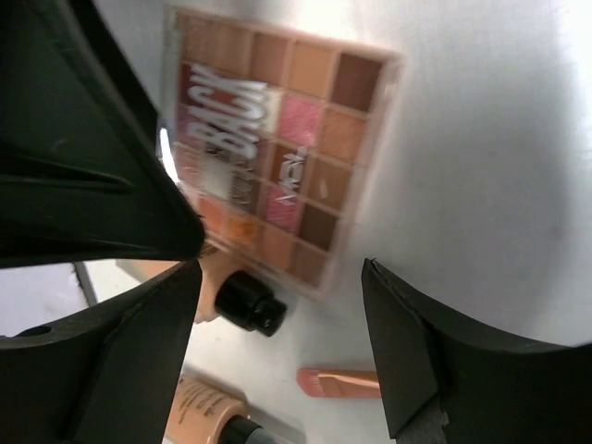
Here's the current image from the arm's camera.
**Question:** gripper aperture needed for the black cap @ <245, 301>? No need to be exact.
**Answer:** approx. 0.02 metres

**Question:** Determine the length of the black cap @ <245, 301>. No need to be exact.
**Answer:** approx. 0.03 metres

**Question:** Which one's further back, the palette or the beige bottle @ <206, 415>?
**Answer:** the beige bottle

